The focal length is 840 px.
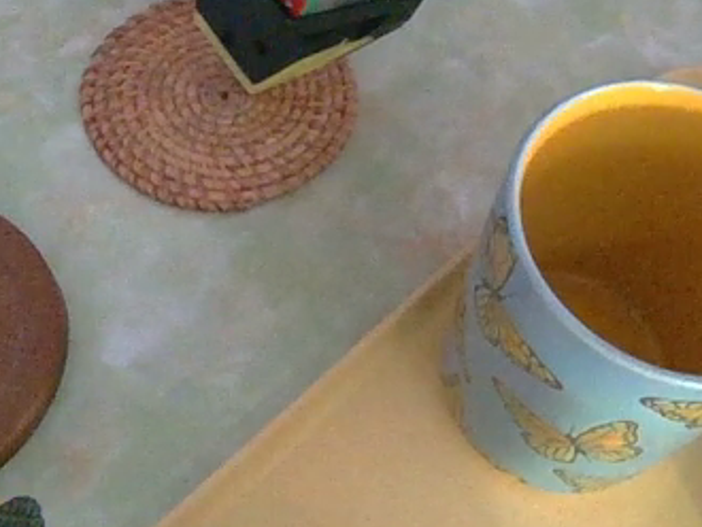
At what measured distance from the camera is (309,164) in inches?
12.85

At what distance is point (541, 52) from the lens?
36.5 centimetres

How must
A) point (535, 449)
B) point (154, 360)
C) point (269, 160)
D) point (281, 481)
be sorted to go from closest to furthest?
point (535, 449) → point (281, 481) → point (154, 360) → point (269, 160)

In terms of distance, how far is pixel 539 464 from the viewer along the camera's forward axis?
24.9 centimetres

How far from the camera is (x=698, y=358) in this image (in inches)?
10.32

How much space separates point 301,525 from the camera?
0.267 m

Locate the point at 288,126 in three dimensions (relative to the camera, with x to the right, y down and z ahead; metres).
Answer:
(-0.024, -0.055, 0.334)

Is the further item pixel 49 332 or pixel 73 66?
pixel 73 66

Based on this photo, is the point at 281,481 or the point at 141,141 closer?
the point at 281,481

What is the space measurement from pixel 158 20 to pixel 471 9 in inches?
5.40

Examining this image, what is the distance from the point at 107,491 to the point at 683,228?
197 mm

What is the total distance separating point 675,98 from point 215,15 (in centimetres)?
16.4

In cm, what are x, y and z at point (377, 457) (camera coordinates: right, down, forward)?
(0.9, 6.4, 27.7)

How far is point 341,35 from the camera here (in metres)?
0.279

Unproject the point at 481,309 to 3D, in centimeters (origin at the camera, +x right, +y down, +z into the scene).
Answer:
(3.5, 1.2, 21.9)

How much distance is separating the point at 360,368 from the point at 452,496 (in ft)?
0.170

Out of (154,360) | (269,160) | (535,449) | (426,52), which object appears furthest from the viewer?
(426,52)

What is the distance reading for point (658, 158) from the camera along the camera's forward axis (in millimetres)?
231

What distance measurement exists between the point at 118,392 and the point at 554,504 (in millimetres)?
149

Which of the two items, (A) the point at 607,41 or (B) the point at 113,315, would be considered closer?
(B) the point at 113,315

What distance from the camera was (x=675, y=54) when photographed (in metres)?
0.370

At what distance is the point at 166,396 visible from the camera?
0.288 metres

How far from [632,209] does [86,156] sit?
0.668ft
